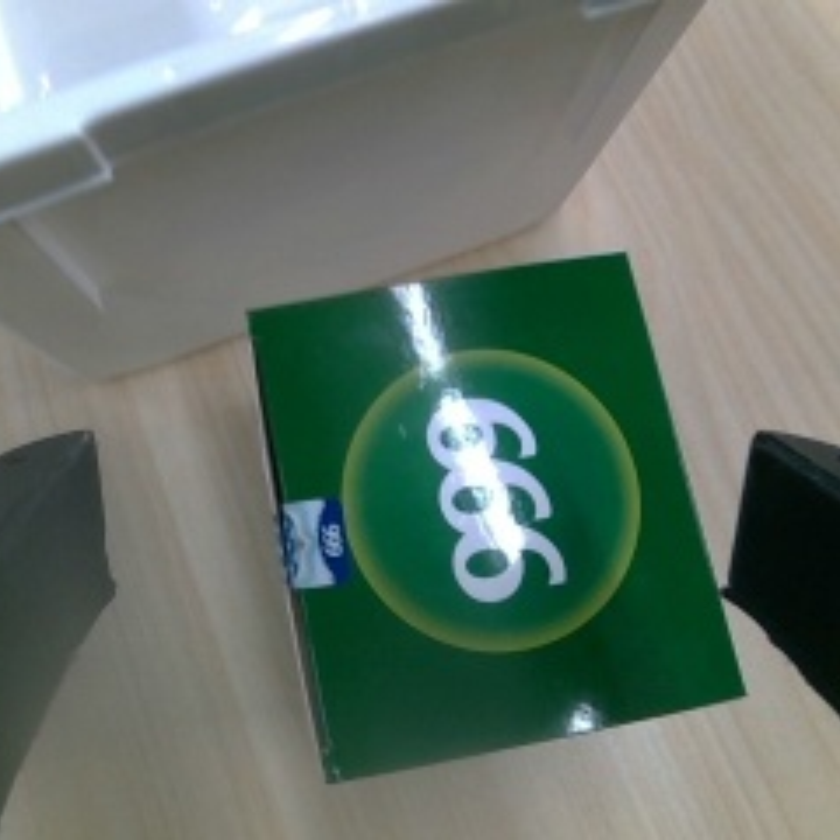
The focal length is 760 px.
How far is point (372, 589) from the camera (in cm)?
13.4
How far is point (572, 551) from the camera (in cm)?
13.5
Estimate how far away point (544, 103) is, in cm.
14.6
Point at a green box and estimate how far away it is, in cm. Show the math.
Position in the image: (509, 617)
Endpoints: (444, 282), (534, 738)
Apparent size = √((534 − 444)² + (738 − 282)²) = 465 px
Real size ≈ 8.3 cm
Distance from the camera = focal length × real size / apparent size = 760 × 8.3 / 465 = 13.6 cm
